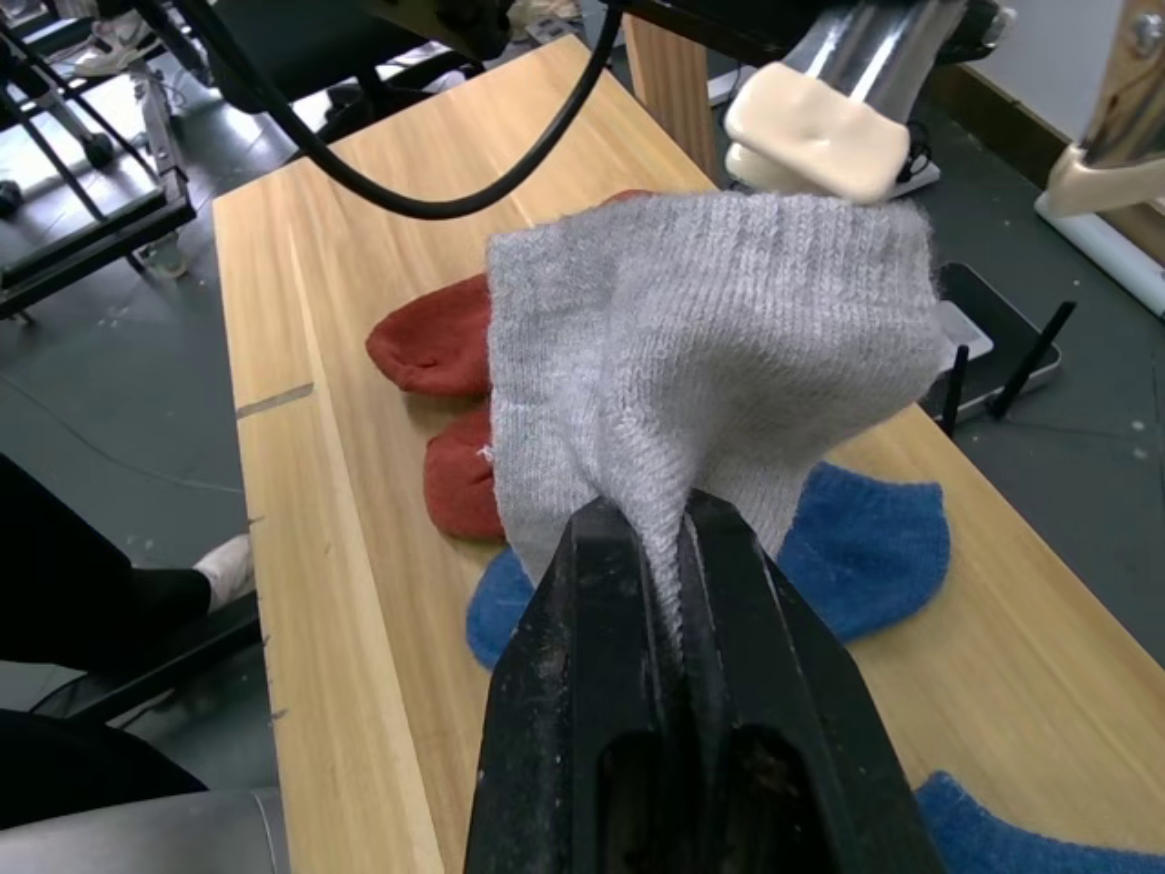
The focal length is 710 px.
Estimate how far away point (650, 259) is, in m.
0.09
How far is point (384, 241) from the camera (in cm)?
42.7
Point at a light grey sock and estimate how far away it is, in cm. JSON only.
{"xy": [710, 348], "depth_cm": 8.3}
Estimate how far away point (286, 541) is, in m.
0.31
